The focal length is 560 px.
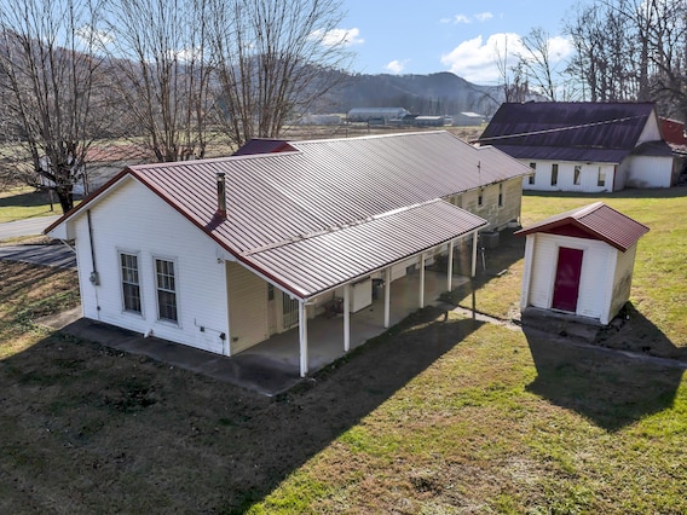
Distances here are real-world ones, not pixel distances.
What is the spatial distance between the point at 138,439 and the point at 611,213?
14149mm

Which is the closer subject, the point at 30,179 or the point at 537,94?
the point at 30,179

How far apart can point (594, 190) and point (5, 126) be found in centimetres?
3467

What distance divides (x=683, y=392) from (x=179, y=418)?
9955 mm

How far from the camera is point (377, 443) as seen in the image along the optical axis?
31.7ft

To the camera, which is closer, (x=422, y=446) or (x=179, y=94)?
(x=422, y=446)

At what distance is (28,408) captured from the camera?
11.0 meters

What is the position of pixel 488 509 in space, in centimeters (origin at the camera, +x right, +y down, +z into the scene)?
(206, 360, 809)

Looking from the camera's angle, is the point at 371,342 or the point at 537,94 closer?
the point at 371,342

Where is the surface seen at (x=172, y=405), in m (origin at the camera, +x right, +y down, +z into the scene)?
(-3.37, 2.91, 11.01)

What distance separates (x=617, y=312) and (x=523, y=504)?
940 centimetres

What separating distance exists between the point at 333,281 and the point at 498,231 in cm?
1607

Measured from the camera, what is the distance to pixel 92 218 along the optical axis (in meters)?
14.8

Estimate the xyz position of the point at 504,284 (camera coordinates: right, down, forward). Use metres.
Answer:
(5.37, 0.91, 18.87)

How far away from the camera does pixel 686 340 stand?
46.0 feet

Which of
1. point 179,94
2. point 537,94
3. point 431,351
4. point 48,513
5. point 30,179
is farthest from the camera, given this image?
point 537,94

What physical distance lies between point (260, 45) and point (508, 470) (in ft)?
101

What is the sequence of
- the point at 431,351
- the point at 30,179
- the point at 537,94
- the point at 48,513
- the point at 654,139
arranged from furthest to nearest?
the point at 537,94
the point at 654,139
the point at 30,179
the point at 431,351
the point at 48,513

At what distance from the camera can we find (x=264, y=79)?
113 feet

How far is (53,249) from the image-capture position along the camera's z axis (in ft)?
80.0

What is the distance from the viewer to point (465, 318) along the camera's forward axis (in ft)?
52.1

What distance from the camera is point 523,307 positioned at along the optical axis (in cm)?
1624

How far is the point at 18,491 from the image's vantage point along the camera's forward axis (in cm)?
850
